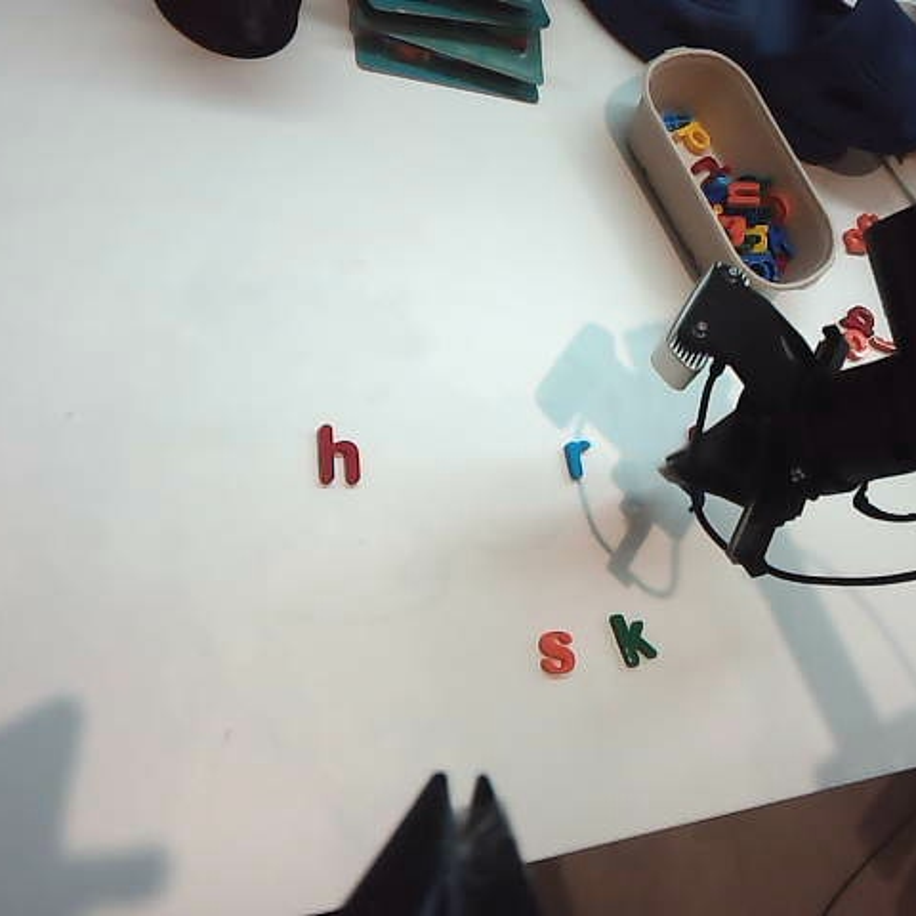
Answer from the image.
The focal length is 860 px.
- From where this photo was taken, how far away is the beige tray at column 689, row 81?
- 64.7 cm
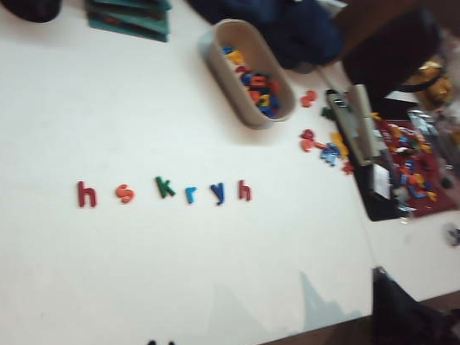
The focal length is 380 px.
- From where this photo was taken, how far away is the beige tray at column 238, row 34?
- 66.9 cm
